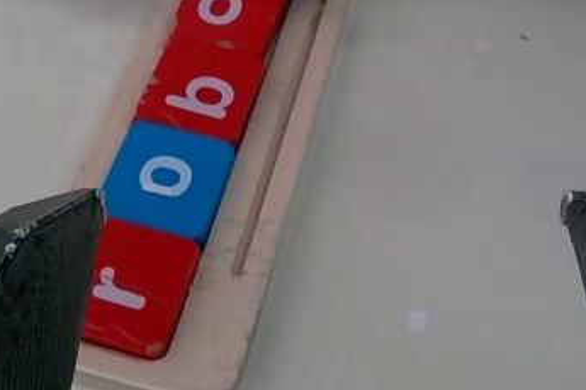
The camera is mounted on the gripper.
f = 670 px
Taking the pale wooden tray near (201,368) as the starting point, is the red block near (145,267) up or down in the frame?
1. down
2. up
Answer:
2
Must the red block near (145,267) go left or right to be in the horizontal centre of the picture?
1. right
2. left
Answer:
1
With respect to the red tile near (201,92), does the pale wooden tray near (201,368) appear down or up in the frame?
1. down
2. up
Answer:
1
Which direction on screen, down or up, brings the red tile near (201,92) to the blue tile near (167,178)?
1. down
2. up
Answer:
1
